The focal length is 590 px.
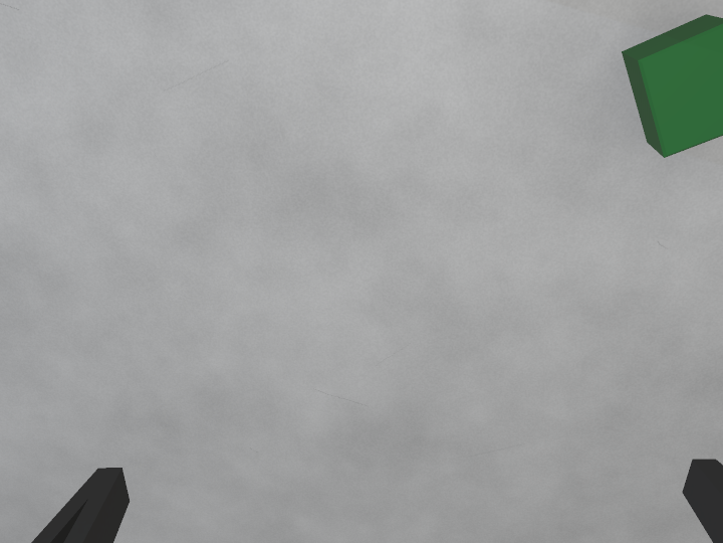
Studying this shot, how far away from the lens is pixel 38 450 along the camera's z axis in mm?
276

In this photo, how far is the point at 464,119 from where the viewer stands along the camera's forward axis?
0.182 meters

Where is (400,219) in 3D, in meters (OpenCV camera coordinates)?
(0.013, -0.018, 0.200)

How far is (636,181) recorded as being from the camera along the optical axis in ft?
0.606

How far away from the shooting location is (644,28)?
6.47 inches

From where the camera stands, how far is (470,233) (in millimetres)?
199

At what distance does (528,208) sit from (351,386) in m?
0.099

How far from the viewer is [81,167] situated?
204 mm

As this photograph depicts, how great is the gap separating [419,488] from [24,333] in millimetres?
179

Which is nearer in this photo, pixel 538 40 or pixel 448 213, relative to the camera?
pixel 538 40

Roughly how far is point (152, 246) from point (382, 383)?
102 millimetres

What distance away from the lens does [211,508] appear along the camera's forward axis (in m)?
0.282

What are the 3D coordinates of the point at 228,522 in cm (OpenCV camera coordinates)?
(-6.4, 12.1, 28.5)

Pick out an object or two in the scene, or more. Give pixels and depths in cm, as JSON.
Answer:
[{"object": "block", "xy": [679, 84], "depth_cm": 15.4}]

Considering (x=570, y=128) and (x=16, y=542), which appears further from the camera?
(x=16, y=542)

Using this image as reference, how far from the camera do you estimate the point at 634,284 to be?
0.202 metres

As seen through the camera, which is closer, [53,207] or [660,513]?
[53,207]

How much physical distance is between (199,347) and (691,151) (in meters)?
0.187
